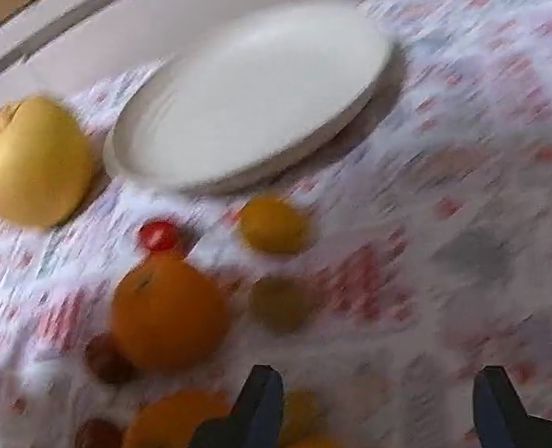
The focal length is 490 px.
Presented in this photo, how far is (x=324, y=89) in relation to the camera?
29.6 centimetres

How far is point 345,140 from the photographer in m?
0.264

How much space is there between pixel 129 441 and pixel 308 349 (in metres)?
0.081

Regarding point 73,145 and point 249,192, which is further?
point 73,145

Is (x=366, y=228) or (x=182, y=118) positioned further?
(x=182, y=118)

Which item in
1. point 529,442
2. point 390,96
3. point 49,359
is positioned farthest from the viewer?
point 390,96

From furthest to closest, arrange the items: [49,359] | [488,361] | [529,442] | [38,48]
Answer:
1. [38,48]
2. [49,359]
3. [488,361]
4. [529,442]

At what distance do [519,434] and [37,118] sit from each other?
1.009 ft

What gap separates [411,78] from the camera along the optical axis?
0.275m

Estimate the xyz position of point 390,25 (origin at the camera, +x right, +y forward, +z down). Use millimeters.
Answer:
(77, 326, -145)

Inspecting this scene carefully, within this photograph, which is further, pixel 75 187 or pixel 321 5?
pixel 321 5

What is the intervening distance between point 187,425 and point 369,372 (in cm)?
7.1

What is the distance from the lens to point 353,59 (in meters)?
0.299

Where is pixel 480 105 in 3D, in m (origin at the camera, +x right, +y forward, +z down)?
(0.107, 0.240, -0.066)

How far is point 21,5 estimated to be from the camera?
420mm

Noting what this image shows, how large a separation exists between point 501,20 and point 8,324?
0.386 m

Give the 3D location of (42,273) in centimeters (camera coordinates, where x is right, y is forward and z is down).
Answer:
(-15.7, 29.7, 3.0)

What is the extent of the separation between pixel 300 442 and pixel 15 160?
0.780 feet

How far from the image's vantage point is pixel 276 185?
0.263m

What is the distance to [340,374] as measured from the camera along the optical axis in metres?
0.181

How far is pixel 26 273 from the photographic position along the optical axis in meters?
0.305

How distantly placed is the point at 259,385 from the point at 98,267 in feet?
0.653

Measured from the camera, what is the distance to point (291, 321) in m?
0.195
